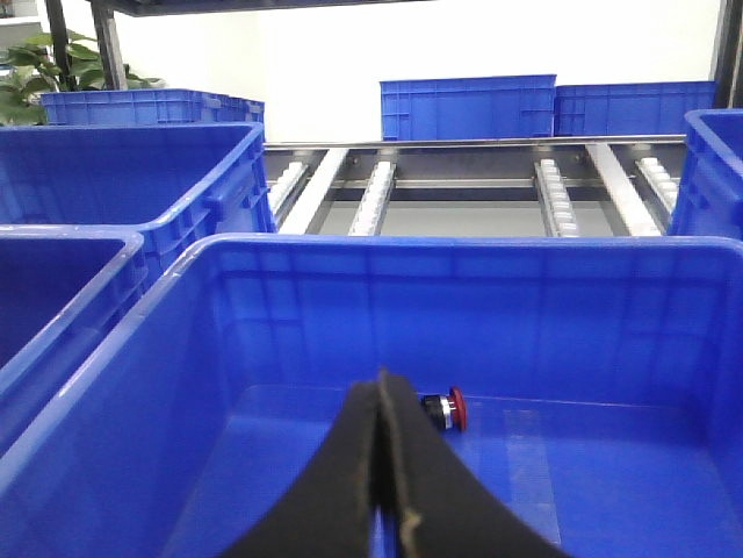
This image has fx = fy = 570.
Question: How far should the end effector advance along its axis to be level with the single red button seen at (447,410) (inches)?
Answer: About 12.1 inches.

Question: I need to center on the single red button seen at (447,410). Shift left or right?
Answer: Right.

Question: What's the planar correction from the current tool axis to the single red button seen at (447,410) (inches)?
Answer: Right: 2.4 inches / down: 8.2 inches.

